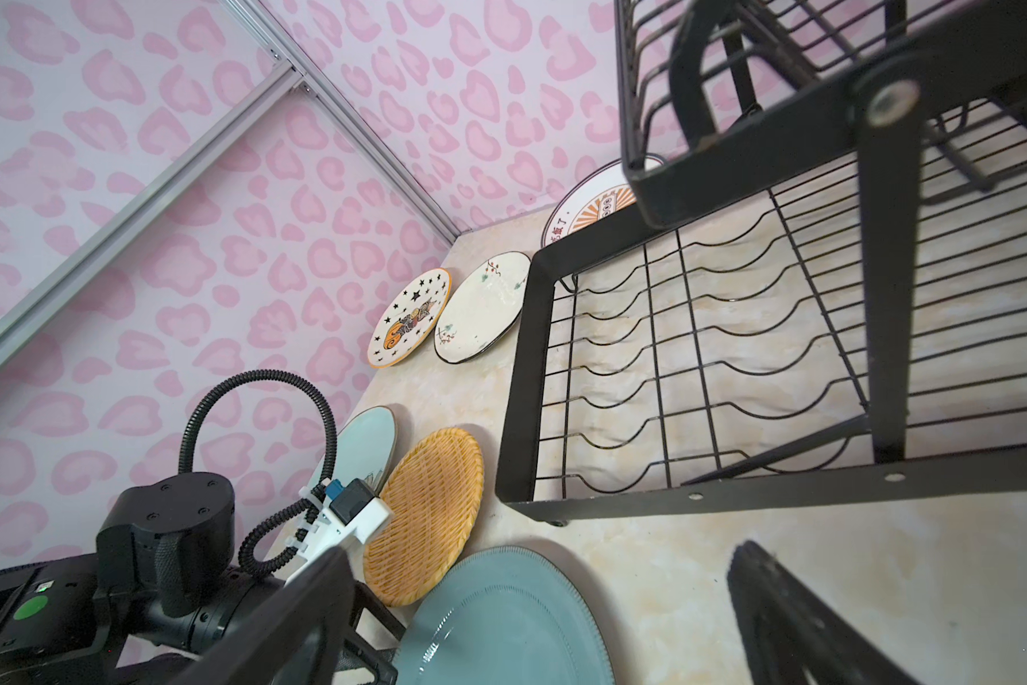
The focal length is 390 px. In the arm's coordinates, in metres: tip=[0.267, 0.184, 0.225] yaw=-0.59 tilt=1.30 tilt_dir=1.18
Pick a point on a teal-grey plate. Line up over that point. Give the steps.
Teal-grey plate: pixel (503, 628)
Going straight down, the gripper lands at: (743, 665)
Gap right in the image ≈ -0.179 m
Gap up in the image ≈ 0.037 m
Image right, in the arm's axes = (cos(yaw), sin(yaw)) = (cos(-0.59), sin(-0.59)) = (0.831, -0.556)
Image up, in the arm's axes = (-sin(yaw), cos(yaw)) = (0.556, 0.831)
Move = gap right × image right + gap up × image up = -0.179 × (0.831, -0.556) + 0.037 × (0.556, 0.831) = (-0.128, 0.130) m
Target = tip + move = (0.267, 0.184) + (-0.128, 0.130) = (0.139, 0.314) m
Distance to move = √((-0.128)² + 0.130²) = 0.182 m
Already lined up (within 0.02 m)? 0.182 ≥ 0.02, so no
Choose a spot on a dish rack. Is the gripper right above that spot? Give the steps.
Dish rack: pixel (813, 331)
Going straight down, the gripper lands at: (743, 665)
Gap right in the image ≈ 0.114 m
Gap up in the image ≈ 0.173 m
Image right, in the arm's axes = (cos(yaw), sin(yaw)) = (cos(-0.59), sin(-0.59)) = (0.831, -0.556)
Image up, in the arm's axes = (-sin(yaw), cos(yaw)) = (0.556, 0.831)
Move = gap right × image right + gap up × image up = 0.114 × (0.831, -0.556) + 0.173 × (0.556, 0.831) = (0.191, 0.080) m
Target = tip + move = (0.267, 0.184) + (0.191, 0.080) = (0.458, 0.264) m
Distance to move = √(0.191² + 0.080²) = 0.207 m
Lined up (within 0.02 m)? 0.207 ≥ 0.02, so no
